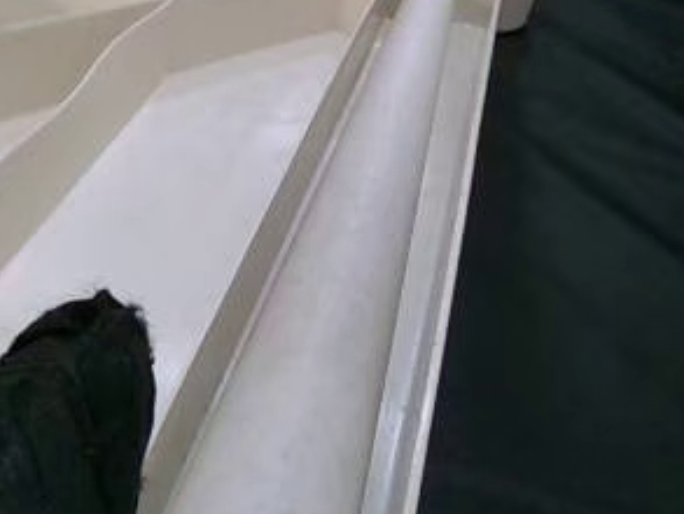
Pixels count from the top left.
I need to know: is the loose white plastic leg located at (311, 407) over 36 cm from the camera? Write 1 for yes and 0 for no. 0
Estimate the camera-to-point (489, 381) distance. 25.5 cm
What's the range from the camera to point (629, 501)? 23.4 cm
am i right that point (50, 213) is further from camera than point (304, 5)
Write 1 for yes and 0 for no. 0
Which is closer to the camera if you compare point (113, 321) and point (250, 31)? Point (113, 321)
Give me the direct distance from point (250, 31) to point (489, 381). 18.1 cm
